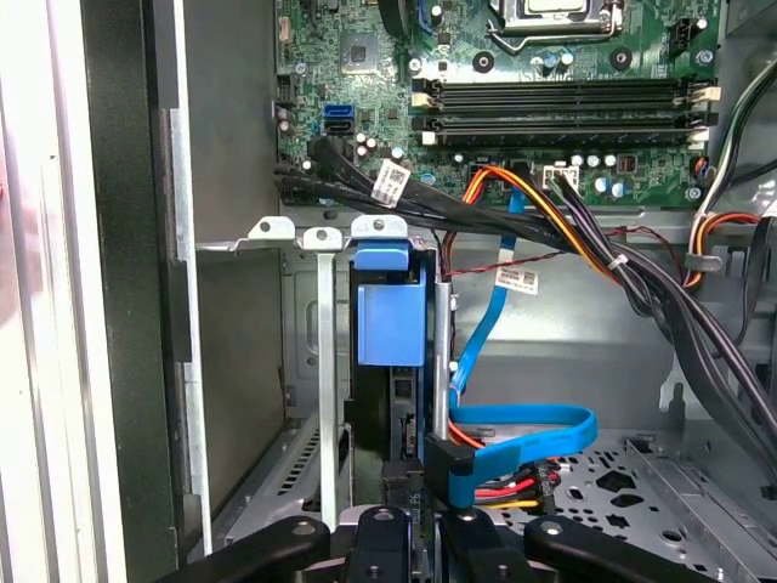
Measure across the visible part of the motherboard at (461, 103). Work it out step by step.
Real span ≈ 23.9 cm
Opposite edges: (276, 103), (714, 103)
Span in the image = 714 - 276 = 438 px
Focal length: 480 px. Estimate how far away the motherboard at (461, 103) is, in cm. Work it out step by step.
Distance from the camera = focal length · real span / span in the image = 480 · 23.9 / 438 = 26.2 cm
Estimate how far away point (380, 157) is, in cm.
28.3
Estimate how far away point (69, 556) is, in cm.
36.6
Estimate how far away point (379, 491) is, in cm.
16.6
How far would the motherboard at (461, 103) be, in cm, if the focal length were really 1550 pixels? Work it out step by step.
Distance from the camera = focal length · real span / span in the image = 1550 · 23.9 / 438 = 84.6 cm
